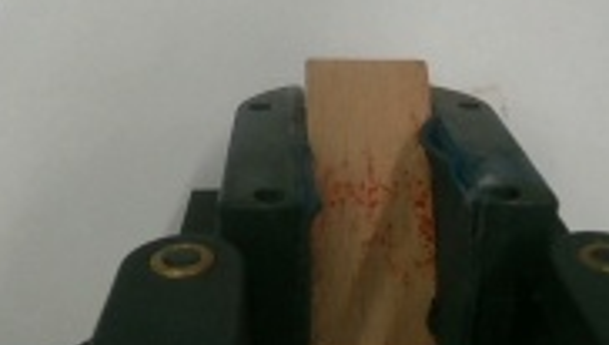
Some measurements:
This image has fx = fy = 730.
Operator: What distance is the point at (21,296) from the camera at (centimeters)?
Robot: I'd estimate 10.6 centimeters.
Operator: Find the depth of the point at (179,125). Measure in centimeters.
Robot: Roughly 11.2 centimeters.
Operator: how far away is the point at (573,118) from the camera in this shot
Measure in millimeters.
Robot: Estimated at 111 millimeters.
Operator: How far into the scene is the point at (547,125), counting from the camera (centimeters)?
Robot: Roughly 11.1 centimeters from the viewpoint.
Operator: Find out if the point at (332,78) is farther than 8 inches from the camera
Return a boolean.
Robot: false
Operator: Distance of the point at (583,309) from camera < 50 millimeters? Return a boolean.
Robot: false
